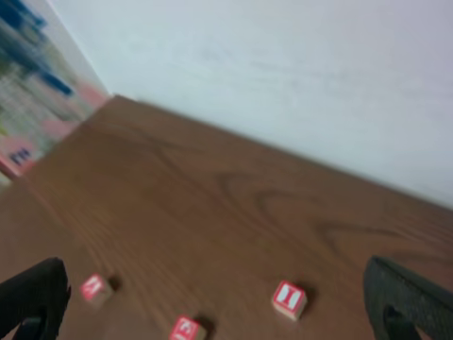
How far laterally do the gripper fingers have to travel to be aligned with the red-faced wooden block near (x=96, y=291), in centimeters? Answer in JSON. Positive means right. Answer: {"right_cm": -17.1}
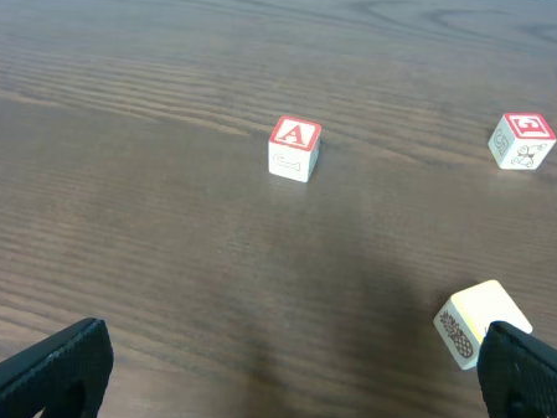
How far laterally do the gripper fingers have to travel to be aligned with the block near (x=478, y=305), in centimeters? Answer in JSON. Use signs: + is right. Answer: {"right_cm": 9.3}
